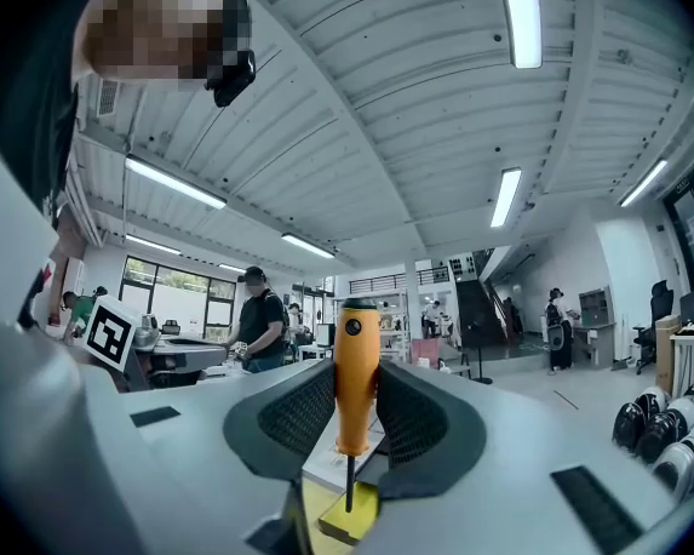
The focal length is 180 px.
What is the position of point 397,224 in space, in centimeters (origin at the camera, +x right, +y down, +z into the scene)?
(84.4, -87.9, 294.3)

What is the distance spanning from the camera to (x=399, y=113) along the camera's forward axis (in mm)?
1318

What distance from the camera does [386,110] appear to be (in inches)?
51.43

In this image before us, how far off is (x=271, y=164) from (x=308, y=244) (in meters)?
1.584

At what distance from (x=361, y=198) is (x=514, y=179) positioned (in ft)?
6.463

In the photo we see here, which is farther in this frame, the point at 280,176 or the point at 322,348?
the point at 322,348

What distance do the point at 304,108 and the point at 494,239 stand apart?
4293 millimetres

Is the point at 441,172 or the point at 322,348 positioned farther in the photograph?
the point at 322,348

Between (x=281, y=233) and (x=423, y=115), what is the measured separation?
2827 mm

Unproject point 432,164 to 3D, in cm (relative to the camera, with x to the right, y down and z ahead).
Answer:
(102.1, -135.8, 187.4)

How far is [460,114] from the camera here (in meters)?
1.207

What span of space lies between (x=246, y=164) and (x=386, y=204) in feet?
6.703

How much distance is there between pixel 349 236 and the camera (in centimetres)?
386.3

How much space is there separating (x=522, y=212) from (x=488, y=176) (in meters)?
1.529

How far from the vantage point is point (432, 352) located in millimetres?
3423

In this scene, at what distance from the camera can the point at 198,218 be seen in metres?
2.974

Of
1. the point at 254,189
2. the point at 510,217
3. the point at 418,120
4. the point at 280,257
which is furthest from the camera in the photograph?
the point at 280,257

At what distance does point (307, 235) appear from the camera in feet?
12.484

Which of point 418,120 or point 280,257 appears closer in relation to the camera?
point 418,120

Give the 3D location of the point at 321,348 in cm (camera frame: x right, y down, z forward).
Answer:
(-52.7, 145.6, 366.1)

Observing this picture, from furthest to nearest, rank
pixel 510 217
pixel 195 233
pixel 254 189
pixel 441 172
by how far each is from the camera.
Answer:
1. pixel 195 233
2. pixel 510 217
3. pixel 254 189
4. pixel 441 172

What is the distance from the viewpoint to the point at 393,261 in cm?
473.5

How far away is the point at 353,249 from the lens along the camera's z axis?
4.586 meters
